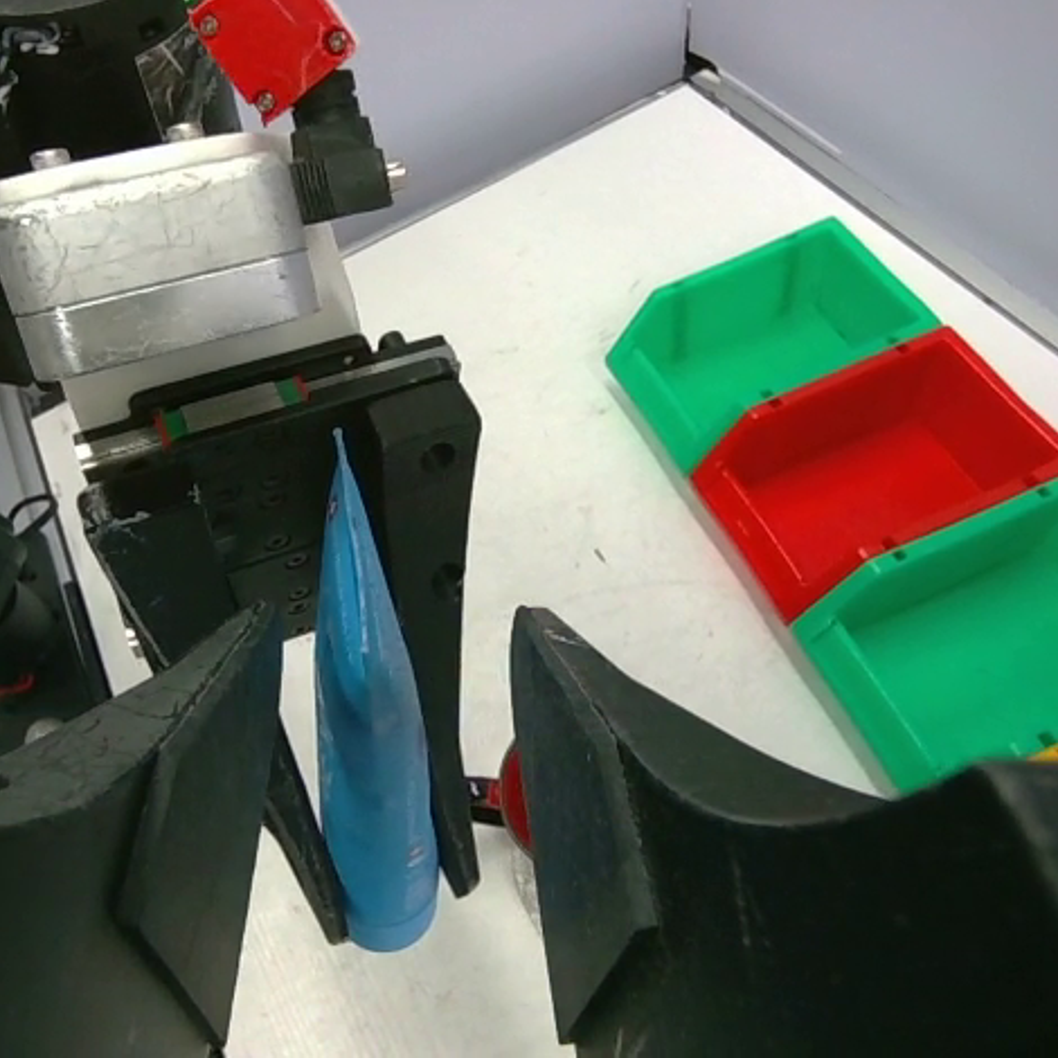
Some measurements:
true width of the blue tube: 20 mm
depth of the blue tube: 189 mm
